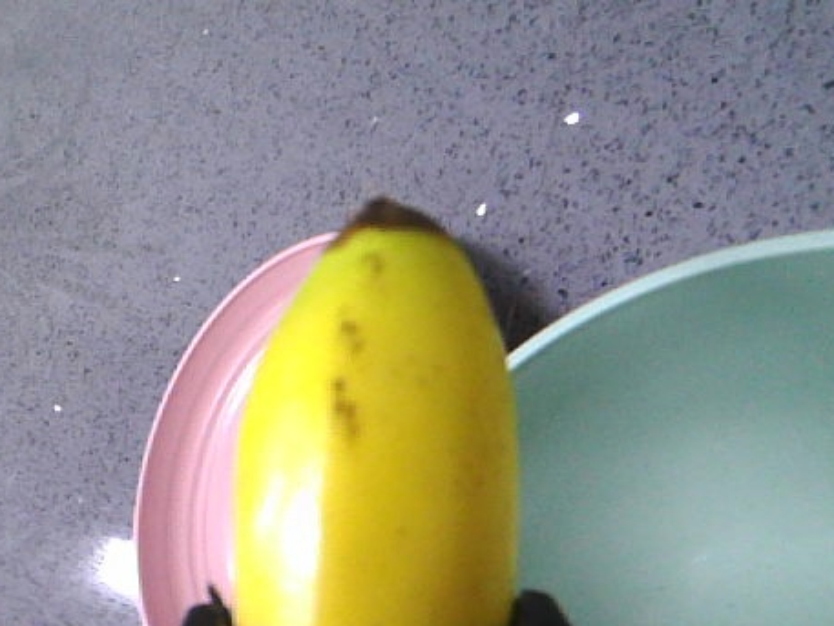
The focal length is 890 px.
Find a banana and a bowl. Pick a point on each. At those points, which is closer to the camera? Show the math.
Banana: pixel (376, 475), depth ≈ 8.9 cm
Bowl: pixel (718, 409), depth ≈ 20.0 cm
Compare the depths: 8.9 < 20.0
Answer: banana
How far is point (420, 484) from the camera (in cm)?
8.9
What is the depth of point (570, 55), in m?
0.331
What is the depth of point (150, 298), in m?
0.487
